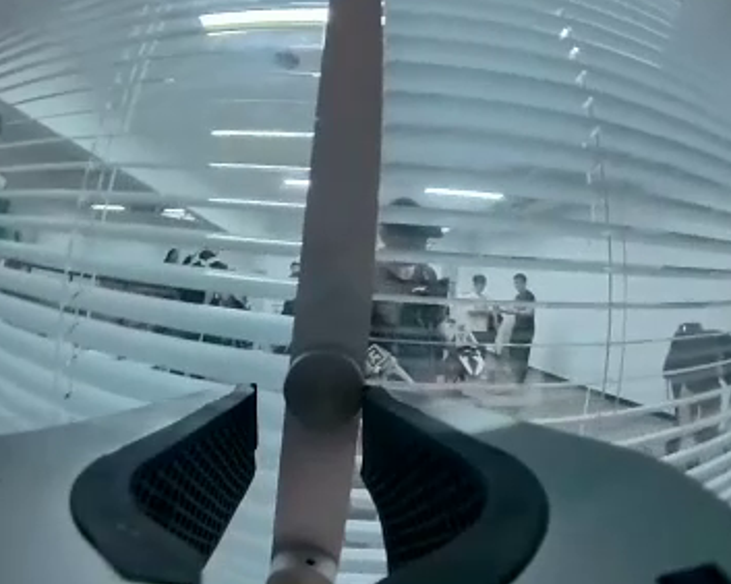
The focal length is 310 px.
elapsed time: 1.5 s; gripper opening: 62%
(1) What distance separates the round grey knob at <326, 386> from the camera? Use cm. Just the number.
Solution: 11.7
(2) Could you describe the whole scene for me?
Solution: Two black gripper fingers with mesh-like pads reach in from the bottom, on either side of a long vertical bar with a round knob on it. Behind the bar are horizontal window blinds. Through the slats there is a bright room with ceiling lights and several people standing around.
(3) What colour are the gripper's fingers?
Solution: The gripper's fingers are black.
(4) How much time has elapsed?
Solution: The elapsed time is 1.5 s.
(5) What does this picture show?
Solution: It shows a gripper's view of a vertical bar with a round knob in front of window blinds, with people visible in the room beyond.
